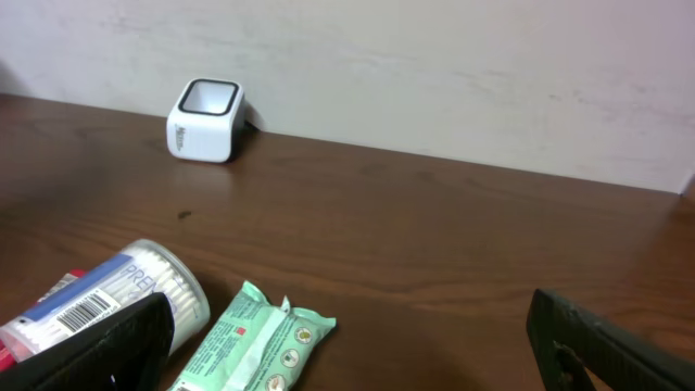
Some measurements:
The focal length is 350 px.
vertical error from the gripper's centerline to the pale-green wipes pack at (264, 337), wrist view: Down: 11.9 centimeters
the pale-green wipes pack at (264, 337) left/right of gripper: Left
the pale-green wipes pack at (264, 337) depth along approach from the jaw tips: 10.7 centimeters
